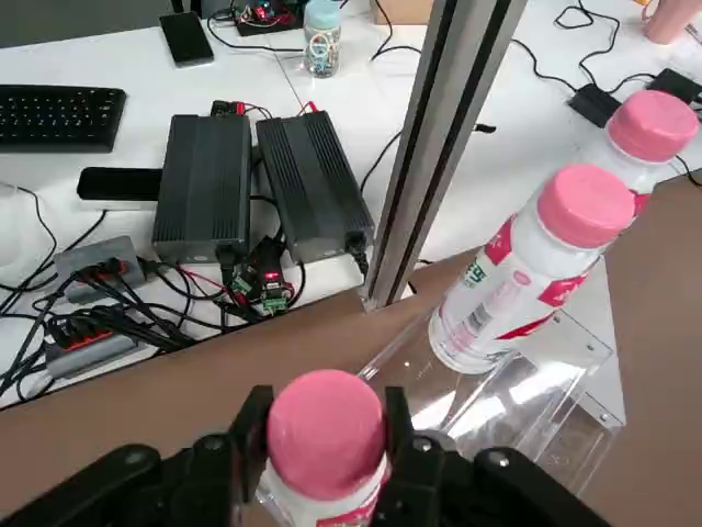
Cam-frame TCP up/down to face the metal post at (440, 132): Up.
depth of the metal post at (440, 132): 12.0 inches.
